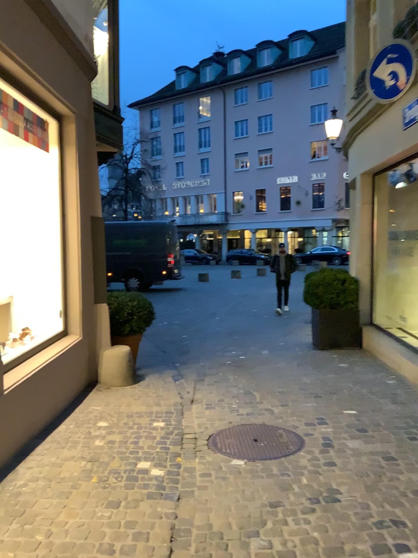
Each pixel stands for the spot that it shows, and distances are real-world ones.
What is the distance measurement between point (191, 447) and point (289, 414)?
1.06 metres

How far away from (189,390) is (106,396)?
33.5 inches

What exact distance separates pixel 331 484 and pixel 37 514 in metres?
1.68

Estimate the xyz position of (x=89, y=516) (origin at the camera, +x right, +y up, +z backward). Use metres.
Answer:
(-0.64, -1.31, -2.49)

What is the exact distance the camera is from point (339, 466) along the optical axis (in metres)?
3.00

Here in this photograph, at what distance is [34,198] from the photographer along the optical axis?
4.92m

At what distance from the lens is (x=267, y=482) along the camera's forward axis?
2.84 metres

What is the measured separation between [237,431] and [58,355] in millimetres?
1710

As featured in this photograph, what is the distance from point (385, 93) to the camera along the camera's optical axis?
14.2 feet

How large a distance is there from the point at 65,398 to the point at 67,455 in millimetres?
1148

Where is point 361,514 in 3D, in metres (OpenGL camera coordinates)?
(0.81, -1.27, -2.44)

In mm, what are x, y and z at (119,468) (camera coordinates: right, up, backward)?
(-581, -1286, -3051)

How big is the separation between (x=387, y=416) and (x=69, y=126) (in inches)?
162

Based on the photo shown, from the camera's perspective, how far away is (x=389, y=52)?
4234mm

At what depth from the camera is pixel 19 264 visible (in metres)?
4.73

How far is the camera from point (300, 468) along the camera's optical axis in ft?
9.84

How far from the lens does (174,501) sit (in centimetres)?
264

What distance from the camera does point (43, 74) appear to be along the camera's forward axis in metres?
3.81
